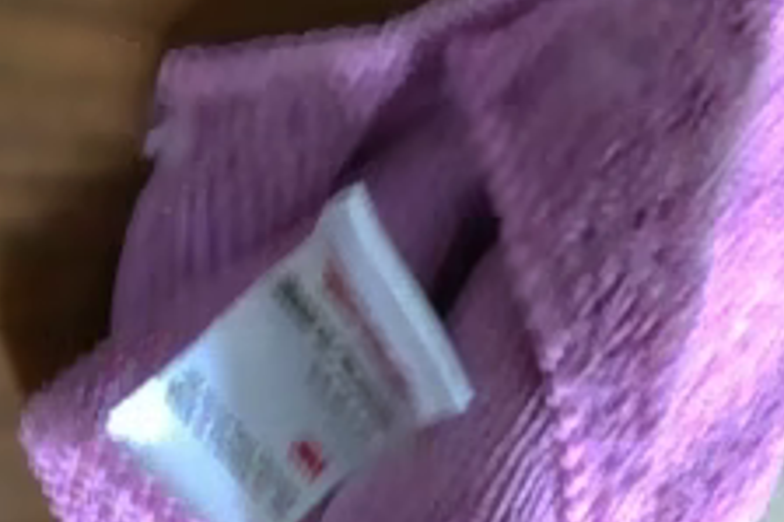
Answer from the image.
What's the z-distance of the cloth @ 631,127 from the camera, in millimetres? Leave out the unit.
114

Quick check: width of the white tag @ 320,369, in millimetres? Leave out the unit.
20

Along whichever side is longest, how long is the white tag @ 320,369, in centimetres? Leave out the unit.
2.9

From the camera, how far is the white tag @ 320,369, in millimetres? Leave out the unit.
108

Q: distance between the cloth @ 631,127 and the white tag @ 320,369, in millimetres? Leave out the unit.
39

